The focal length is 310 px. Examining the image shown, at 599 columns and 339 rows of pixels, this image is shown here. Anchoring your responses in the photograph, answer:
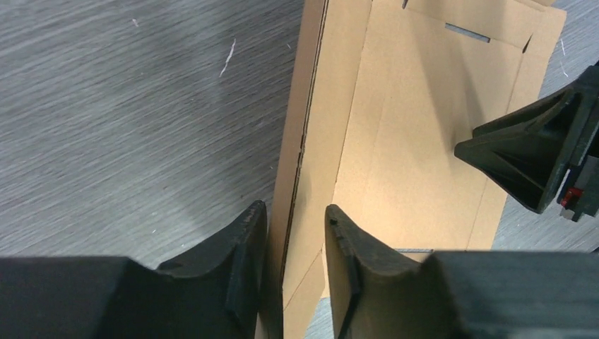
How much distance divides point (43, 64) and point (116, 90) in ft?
0.122

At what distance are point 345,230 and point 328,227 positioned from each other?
0.065 feet

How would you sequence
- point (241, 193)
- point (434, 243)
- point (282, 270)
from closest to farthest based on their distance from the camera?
point (282, 270)
point (241, 193)
point (434, 243)

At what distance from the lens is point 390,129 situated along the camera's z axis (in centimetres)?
24.9

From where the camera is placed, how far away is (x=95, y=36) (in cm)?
17.4

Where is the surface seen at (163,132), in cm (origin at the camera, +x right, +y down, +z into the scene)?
(-8.8, -2.5, 19.7)

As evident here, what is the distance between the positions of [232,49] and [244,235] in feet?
0.472

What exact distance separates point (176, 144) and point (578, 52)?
1.242ft

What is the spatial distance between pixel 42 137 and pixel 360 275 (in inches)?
7.97

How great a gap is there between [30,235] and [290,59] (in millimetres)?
200

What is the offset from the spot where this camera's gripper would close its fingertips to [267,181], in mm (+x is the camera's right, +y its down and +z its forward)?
(-21, -10, 77)

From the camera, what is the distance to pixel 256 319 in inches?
4.56

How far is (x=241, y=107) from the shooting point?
208 mm

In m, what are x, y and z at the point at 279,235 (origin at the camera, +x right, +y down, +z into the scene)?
(-0.008, 0.024, 0.116)

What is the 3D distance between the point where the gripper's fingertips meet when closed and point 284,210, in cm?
3.5

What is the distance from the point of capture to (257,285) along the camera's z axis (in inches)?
4.57

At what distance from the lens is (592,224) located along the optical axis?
0.369 meters

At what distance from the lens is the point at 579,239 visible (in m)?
0.368

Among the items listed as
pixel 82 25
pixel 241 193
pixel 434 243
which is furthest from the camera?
pixel 434 243

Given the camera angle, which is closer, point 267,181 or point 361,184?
point 267,181

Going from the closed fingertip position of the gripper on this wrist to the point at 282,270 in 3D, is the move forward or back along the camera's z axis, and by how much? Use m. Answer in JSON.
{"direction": "back", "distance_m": 0.033}

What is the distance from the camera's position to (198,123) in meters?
0.202

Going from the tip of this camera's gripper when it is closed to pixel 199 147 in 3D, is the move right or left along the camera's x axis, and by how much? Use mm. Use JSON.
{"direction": "left", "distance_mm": 65}

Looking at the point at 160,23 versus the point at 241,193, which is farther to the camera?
the point at 241,193

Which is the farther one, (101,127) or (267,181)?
(267,181)

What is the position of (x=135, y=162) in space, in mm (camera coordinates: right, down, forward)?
(-105, -6, 196)

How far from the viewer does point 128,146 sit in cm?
19.2
